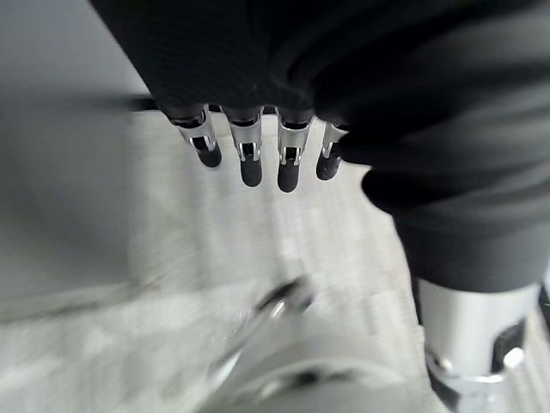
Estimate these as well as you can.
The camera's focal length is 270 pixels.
Point (381, 332) sits deeper in the scene than point (238, 127), by 51.2 cm.
Point (281, 95) appears at a camera distance of 7.8 cm.
From where the picture was taken, point (334, 168) is about 18.8 cm away.
